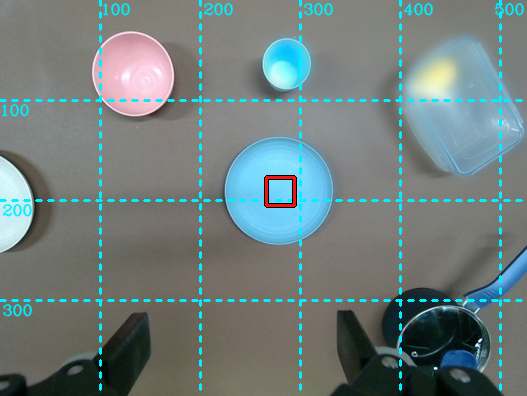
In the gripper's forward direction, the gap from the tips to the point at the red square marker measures 0.440 m.
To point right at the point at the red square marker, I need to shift 0.043 m right and 0.025 m up.
